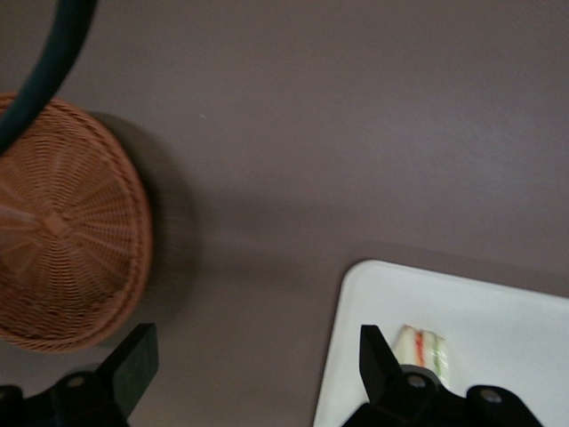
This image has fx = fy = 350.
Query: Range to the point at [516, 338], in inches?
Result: 14.2 inches
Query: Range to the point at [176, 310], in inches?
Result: 16.7 inches
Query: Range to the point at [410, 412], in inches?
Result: 3.5 inches
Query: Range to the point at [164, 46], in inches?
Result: 15.1 inches
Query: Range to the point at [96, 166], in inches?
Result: 15.7 inches
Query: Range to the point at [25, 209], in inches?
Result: 16.6 inches
